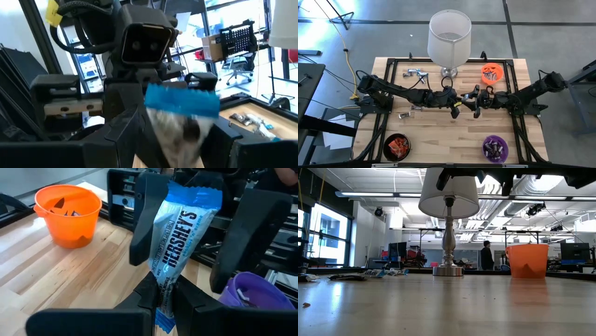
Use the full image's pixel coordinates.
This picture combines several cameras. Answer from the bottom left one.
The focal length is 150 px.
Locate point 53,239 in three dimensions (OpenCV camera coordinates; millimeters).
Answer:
(-267, -36, 411)

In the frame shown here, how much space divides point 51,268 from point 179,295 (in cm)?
37.3

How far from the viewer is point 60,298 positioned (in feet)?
1.033

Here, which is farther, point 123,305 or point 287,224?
point 287,224

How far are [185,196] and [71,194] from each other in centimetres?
44.4

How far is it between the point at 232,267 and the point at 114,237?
0.455 m

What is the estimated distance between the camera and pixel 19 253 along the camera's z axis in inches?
14.08

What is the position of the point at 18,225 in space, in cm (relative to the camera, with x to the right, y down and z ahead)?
(-36.5, -7.7, 41.3)

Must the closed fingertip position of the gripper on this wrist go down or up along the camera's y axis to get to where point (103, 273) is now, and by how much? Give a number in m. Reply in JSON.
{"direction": "down", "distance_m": 0.034}

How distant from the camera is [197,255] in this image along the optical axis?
0.523 meters

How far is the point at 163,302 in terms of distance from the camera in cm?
9.1

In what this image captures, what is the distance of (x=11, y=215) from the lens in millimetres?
407

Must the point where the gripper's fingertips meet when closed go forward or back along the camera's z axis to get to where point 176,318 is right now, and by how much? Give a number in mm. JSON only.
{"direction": "back", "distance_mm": 22}

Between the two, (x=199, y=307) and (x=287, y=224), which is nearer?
(x=199, y=307)

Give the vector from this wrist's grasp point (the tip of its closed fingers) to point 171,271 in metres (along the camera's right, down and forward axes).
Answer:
(0.002, -0.009, -0.024)

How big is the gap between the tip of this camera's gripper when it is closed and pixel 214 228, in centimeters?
6.7

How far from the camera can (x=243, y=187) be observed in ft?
0.398

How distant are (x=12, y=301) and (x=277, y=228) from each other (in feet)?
1.342

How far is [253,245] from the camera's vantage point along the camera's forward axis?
0.108 meters

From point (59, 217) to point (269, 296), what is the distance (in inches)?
20.79

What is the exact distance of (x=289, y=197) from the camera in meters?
0.093

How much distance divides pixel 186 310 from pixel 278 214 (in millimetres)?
87

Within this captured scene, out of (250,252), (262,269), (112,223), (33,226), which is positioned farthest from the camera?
(262,269)

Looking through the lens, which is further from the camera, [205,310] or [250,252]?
[250,252]

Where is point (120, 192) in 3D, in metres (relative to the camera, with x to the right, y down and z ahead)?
(-0.030, -0.062, 0.154)

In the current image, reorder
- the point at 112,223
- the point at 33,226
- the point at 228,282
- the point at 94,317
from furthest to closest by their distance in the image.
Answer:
the point at 33,226 → the point at 228,282 → the point at 112,223 → the point at 94,317

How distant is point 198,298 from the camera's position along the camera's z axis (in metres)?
0.068
